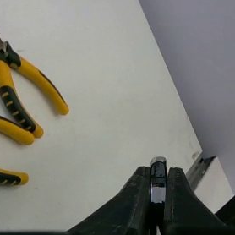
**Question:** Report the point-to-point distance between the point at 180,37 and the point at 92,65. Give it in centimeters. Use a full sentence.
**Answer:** The point at 180,37 and the point at 92,65 sit about 32.3 cm from each other.

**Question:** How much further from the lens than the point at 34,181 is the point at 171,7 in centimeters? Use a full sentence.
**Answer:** Relative to the camera, the point at 171,7 is deeper than the point at 34,181 by 39.8 cm.

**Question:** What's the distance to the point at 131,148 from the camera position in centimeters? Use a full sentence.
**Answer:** The distance between the lens and the point at 131,148 is 50.2 cm.

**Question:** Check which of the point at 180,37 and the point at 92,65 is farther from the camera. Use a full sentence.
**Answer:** Ranking the point at 180,37 and the point at 92,65 by depth, the farther comes out as the point at 180,37.

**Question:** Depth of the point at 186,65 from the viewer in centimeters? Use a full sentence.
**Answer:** From the viewpoint of this photo, the point at 186,65 is 75.0 cm away.

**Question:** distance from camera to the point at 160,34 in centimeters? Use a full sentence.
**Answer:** The point at 160,34 appears at a camera distance of 76.2 cm.

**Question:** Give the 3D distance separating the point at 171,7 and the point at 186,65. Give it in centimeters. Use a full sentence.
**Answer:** The point at 186,65 lies at a distance from the point at 171,7 of about 12.9 cm.

